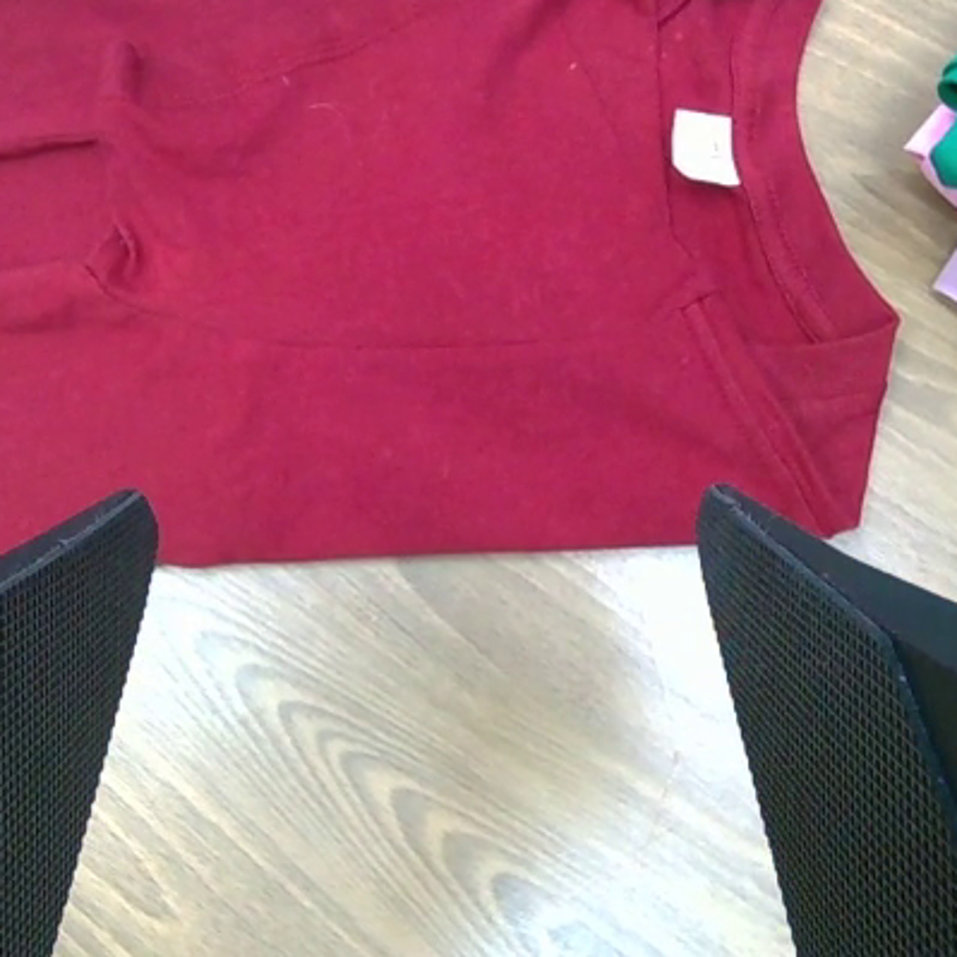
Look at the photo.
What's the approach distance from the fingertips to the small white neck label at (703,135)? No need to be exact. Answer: about 20 centimetres
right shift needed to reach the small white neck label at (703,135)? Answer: yes
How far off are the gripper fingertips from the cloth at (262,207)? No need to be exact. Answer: about 23 centimetres
